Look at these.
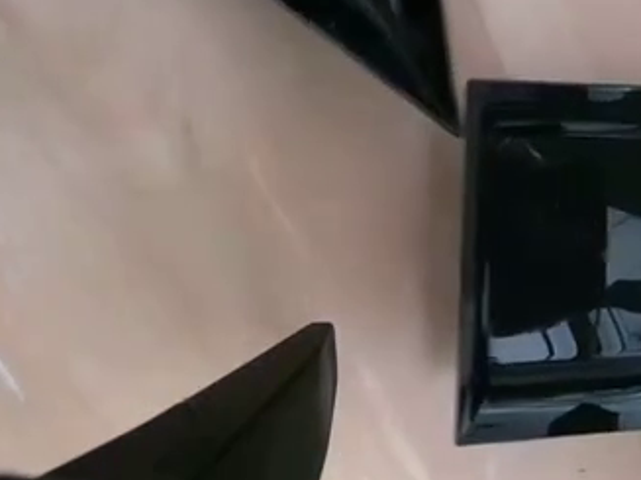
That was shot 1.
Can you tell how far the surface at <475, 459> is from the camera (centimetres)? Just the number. 12.8
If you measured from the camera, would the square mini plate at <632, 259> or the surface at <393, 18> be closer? surface at <393, 18>
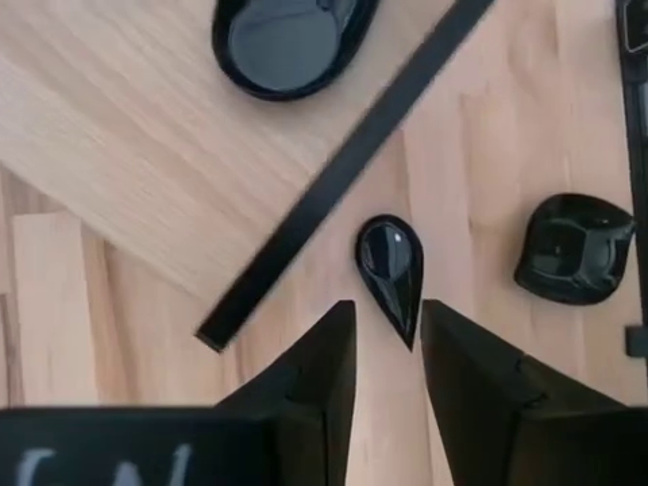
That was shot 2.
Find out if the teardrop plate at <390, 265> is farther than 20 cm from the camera Yep.
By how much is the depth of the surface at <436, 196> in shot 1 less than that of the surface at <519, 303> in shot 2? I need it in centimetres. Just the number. 22.4
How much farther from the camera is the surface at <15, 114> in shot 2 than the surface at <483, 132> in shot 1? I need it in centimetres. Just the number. 5.8
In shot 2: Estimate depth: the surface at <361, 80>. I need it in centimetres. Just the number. 17.9
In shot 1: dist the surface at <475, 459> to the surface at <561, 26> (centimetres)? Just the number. 8.7
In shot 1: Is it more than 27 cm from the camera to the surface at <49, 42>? Nope.
